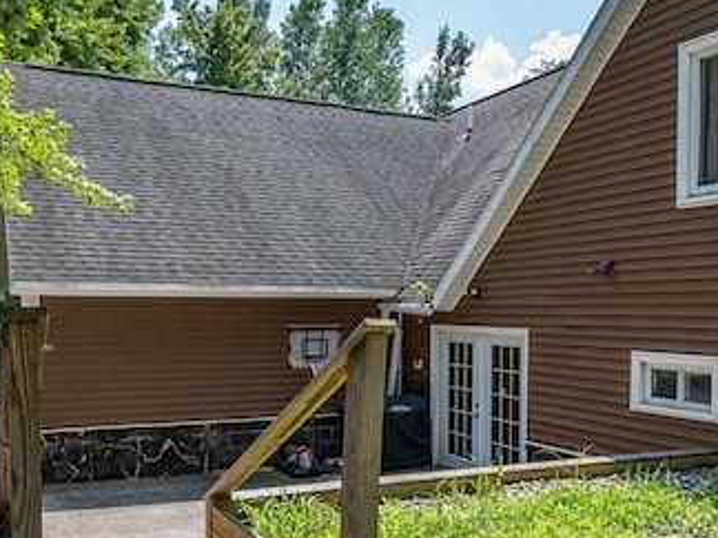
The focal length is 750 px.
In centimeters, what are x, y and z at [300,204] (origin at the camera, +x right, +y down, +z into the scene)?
(-90, -94, 1115)

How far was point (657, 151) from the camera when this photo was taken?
24.2ft

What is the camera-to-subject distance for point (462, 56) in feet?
133

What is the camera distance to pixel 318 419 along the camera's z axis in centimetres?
1037

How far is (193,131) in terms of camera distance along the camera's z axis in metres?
11.8

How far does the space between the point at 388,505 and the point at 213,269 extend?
17.6 ft

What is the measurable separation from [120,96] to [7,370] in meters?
10.1

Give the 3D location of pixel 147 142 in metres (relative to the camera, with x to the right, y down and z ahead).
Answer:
(-3.17, -1.87, 10.98)

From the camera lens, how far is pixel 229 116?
12623mm

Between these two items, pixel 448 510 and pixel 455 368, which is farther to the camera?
pixel 455 368

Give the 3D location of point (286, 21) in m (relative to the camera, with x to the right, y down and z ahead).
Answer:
(-3.54, -11.62, 36.05)

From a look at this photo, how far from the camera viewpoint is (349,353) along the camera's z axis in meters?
3.12

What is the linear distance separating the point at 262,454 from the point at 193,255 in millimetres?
5556

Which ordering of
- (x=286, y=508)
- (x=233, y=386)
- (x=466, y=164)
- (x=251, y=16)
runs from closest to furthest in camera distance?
(x=286, y=508) < (x=233, y=386) < (x=466, y=164) < (x=251, y=16)

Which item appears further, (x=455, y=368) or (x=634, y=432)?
(x=455, y=368)

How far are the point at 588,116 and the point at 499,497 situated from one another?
4.65 m

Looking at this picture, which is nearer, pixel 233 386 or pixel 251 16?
pixel 233 386

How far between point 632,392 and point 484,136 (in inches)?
244

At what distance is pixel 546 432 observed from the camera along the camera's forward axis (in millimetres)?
8362

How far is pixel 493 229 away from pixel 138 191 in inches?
183

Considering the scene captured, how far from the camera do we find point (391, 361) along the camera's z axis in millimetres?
10530

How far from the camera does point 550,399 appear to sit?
832 cm

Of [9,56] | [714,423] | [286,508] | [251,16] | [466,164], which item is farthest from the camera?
[251,16]
